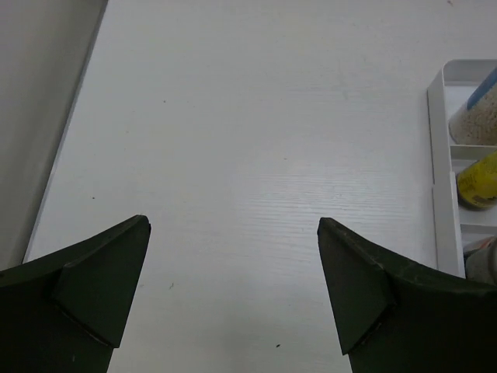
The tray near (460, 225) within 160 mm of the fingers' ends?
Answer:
No.
